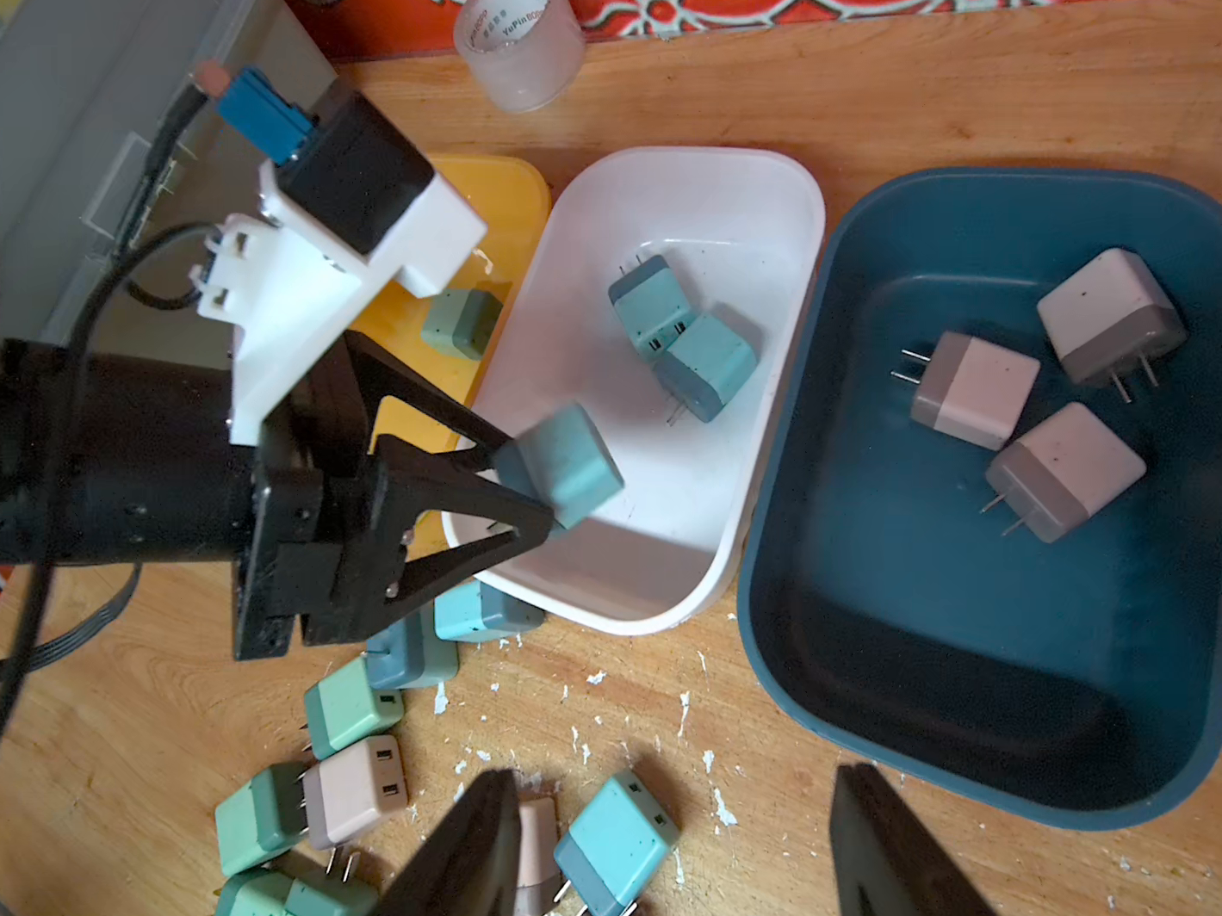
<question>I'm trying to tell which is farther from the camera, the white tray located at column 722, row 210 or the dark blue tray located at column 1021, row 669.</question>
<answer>the white tray</answer>
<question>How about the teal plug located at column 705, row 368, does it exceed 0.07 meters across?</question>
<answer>no</answer>
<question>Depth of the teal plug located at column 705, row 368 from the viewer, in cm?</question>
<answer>about 32.5 centimeters</answer>
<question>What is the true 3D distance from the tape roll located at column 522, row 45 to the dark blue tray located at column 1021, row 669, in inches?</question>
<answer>about 20.0 inches</answer>
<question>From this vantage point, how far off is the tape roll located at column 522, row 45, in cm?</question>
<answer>about 44.5 centimeters</answer>
